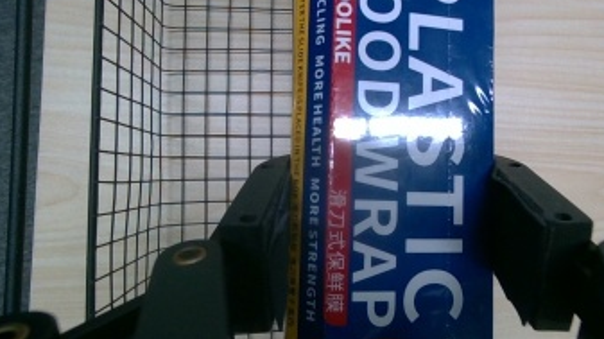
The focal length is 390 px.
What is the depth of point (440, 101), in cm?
9.3
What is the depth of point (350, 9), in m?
0.092
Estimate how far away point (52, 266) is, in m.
0.220
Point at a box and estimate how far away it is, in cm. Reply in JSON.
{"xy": [391, 302], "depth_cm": 8.6}
